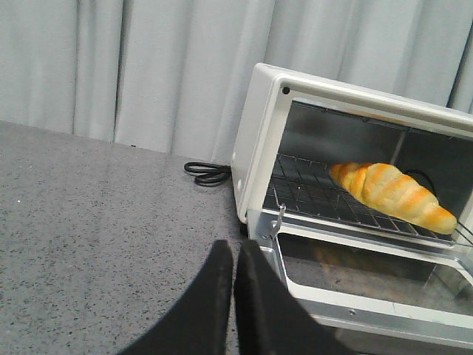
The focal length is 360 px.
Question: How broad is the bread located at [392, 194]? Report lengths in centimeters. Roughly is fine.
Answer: approx. 5 centimeters

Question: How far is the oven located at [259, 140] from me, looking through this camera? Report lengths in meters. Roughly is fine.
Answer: approx. 0.40 meters

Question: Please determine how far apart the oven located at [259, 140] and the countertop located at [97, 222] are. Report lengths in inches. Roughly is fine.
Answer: approx. 8 inches

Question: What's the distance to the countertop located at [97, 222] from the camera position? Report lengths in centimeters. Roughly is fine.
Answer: approx. 41 centimeters

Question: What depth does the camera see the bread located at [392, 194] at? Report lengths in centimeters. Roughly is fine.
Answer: approx. 42 centimeters

